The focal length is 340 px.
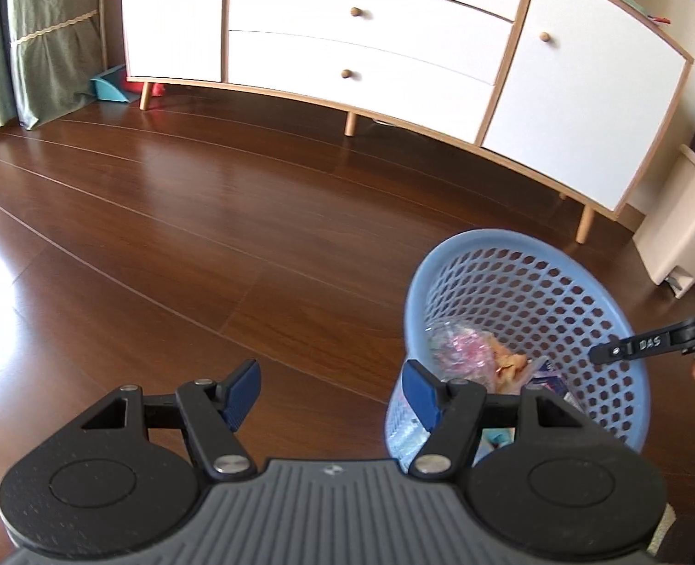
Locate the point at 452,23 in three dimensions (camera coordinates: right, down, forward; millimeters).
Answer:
(206, -497, 500)

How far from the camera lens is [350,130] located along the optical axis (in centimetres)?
87.2

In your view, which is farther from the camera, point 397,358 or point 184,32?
point 184,32

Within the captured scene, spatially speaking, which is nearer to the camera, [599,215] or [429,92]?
[429,92]

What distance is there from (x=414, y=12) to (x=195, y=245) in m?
0.604

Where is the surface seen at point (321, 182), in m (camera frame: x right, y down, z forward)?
(-0.054, -0.214, 0.715)

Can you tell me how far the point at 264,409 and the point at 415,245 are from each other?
40.0cm

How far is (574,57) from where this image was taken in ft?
1.493

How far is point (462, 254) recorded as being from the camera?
27.9cm

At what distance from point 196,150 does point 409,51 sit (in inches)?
21.25

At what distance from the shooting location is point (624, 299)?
0.667 metres

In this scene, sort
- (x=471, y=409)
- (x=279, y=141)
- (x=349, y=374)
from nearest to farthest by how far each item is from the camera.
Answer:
(x=471, y=409), (x=349, y=374), (x=279, y=141)

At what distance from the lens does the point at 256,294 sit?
1.646ft

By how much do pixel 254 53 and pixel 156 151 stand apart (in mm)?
341

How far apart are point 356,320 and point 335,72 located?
535 millimetres

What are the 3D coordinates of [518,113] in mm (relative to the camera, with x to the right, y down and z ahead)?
(359, -352, 591)

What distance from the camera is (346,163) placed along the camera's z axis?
78.7cm

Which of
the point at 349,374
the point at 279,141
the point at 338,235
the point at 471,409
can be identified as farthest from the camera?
the point at 279,141

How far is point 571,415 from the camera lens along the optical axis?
74mm

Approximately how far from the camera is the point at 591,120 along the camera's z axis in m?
0.532

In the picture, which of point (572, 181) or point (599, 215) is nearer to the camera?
point (572, 181)

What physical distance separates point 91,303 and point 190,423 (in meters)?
0.504

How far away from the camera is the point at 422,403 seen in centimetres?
11.2
